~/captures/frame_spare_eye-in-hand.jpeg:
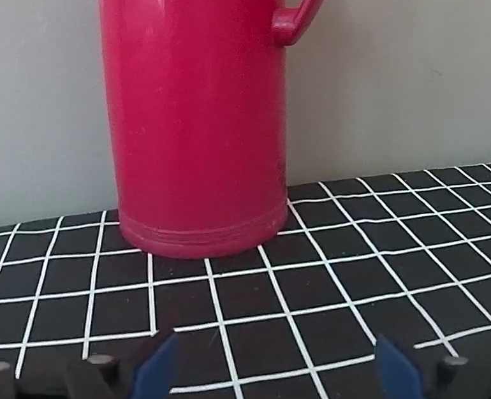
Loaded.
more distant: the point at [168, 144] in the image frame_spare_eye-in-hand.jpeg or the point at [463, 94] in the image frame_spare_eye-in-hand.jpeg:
The point at [463, 94] in the image frame_spare_eye-in-hand.jpeg.
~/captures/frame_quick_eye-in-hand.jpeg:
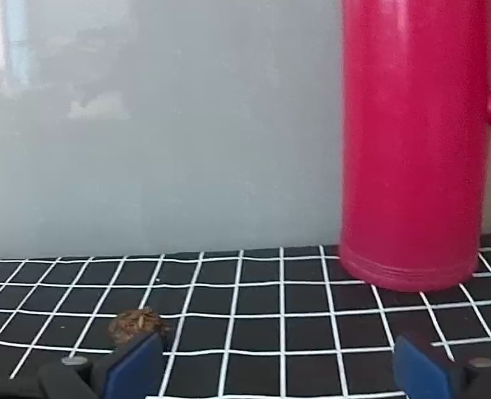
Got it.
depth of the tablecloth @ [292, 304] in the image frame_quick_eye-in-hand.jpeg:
37.9 cm.
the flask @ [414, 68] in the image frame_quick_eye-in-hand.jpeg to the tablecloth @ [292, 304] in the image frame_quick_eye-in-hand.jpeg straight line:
21.1 cm.
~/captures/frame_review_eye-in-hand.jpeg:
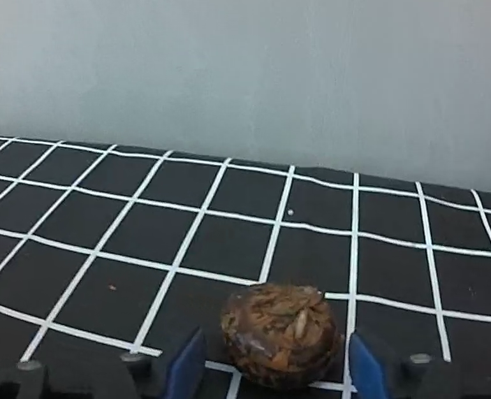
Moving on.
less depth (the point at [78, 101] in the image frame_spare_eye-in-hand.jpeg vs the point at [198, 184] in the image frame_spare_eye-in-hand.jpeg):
The point at [198, 184] in the image frame_spare_eye-in-hand.jpeg.
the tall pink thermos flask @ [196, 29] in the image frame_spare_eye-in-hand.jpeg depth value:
28.1 cm.
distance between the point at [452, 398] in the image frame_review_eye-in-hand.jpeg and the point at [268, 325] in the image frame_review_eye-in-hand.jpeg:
8.4 cm.
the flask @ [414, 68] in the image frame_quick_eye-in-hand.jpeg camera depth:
33.6 cm.
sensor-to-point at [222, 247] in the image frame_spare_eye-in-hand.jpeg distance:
33.0 cm.
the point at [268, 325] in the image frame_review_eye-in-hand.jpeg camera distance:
15.1 cm.
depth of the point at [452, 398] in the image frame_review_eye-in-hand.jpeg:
7.2 cm.
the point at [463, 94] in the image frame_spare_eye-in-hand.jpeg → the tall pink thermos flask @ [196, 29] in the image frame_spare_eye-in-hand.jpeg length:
32.2 cm.
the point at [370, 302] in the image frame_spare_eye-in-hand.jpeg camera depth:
27.8 cm.
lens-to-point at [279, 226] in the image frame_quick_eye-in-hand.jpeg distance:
50.1 cm.
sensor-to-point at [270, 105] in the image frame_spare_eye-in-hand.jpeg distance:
31.9 cm.
